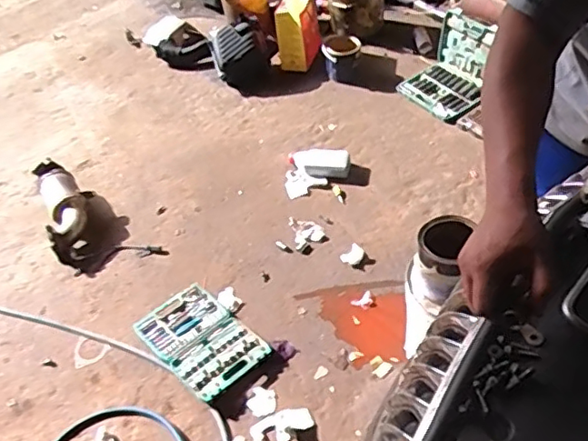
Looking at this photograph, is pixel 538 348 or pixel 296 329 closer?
pixel 538 348

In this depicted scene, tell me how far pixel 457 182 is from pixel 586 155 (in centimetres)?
107.0

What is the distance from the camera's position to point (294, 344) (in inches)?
69.07

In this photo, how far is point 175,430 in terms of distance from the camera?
1616 millimetres

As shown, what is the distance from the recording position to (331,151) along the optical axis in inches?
89.44

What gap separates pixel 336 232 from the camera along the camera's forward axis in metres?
2.027

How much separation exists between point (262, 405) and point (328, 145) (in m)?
1.116

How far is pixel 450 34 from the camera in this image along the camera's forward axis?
2.467 m

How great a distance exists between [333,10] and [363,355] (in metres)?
1.707

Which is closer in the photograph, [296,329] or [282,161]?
[296,329]

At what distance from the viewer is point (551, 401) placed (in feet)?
2.102

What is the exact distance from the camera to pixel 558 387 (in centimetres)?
65.0

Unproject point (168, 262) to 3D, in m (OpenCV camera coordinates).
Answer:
(-0.429, 0.142, 2.023)

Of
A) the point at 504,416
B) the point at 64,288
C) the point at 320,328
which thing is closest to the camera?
the point at 504,416

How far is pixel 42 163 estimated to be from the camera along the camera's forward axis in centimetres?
229.9

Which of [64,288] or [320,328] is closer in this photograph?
[320,328]

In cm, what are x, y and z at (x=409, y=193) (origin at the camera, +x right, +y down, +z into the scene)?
(41.7, -9.9, 211.8)

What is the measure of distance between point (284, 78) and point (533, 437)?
229.5 cm

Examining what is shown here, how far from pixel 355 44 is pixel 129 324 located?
1541 mm

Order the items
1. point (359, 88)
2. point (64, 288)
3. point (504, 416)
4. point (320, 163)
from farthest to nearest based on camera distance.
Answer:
point (359, 88) → point (320, 163) → point (64, 288) → point (504, 416)

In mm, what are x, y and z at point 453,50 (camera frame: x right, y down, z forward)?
(678, -721, 2469)

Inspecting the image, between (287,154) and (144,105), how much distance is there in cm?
76.3

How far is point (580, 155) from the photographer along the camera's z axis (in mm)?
1070
